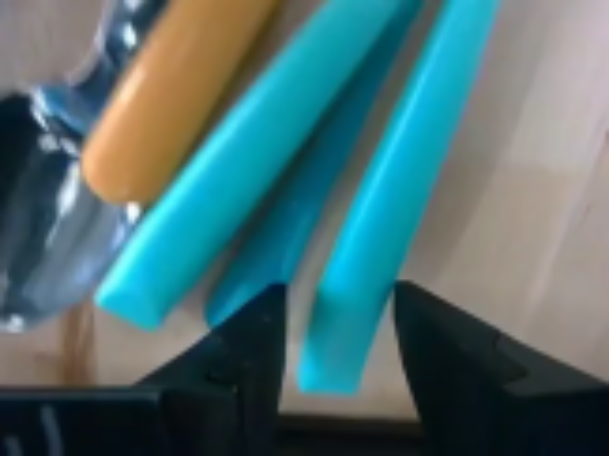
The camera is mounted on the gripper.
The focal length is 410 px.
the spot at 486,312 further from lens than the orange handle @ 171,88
yes
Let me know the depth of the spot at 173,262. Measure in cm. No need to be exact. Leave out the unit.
9
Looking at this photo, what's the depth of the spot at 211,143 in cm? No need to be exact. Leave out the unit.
9
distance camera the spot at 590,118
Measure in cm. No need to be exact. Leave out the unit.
10
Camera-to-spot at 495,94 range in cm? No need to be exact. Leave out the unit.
10
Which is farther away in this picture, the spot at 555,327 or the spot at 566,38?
spot at 555,327
